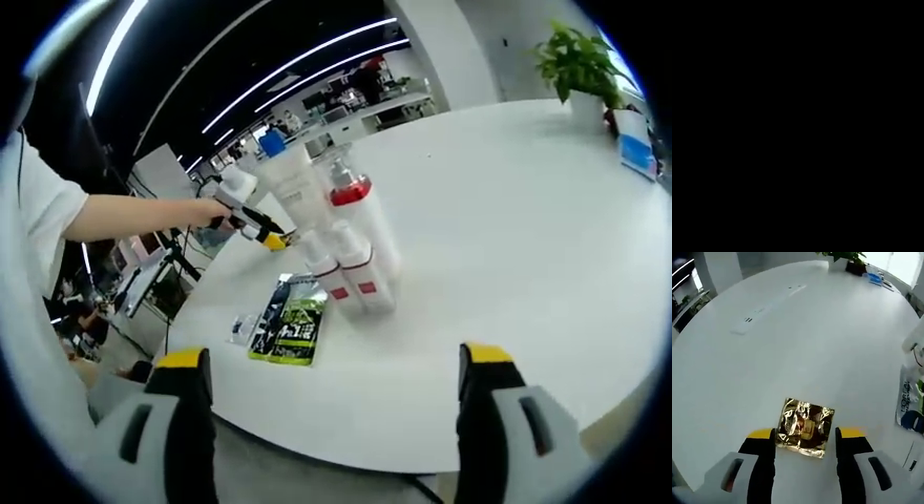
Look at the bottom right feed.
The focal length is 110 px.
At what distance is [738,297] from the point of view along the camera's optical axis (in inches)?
11.68

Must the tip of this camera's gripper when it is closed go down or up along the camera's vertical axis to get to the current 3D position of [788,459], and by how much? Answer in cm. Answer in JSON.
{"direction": "down", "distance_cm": 4.3}

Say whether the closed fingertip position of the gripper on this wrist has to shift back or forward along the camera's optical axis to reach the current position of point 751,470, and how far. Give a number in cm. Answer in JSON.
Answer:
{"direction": "back", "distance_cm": 7.9}

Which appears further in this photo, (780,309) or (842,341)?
(780,309)

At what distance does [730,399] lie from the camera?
0.14 m

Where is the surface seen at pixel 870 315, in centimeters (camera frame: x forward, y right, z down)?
(20.8, 18.5, -16.4)

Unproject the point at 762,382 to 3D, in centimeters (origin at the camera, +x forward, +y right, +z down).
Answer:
(14.8, -4.9, 0.6)

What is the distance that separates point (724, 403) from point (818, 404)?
137 mm

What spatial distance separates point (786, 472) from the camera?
3.87 inches

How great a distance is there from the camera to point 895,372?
142 millimetres

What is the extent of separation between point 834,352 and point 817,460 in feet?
0.50

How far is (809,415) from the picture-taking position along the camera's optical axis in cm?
12.7

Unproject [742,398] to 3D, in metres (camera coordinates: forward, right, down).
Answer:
(0.141, -0.079, 0.028)

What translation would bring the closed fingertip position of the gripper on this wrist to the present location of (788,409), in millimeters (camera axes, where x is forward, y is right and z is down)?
(9, -14, -16)

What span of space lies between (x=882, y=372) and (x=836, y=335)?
0.10 meters

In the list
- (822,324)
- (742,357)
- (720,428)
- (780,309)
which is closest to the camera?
(720,428)

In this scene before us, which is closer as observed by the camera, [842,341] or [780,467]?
[780,467]

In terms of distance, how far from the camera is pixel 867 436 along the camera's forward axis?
0.11 meters

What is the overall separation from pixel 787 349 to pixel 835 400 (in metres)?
0.10

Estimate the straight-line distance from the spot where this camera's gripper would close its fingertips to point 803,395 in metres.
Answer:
0.04

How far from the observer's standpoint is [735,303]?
0.28 meters

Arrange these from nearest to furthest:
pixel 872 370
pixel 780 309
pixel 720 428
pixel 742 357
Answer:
pixel 720 428, pixel 872 370, pixel 742 357, pixel 780 309

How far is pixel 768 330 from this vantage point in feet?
0.62

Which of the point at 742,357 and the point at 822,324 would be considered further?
the point at 822,324

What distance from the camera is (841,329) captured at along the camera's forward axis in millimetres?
183

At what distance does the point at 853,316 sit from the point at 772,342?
18.6 centimetres

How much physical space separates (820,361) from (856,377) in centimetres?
5.7
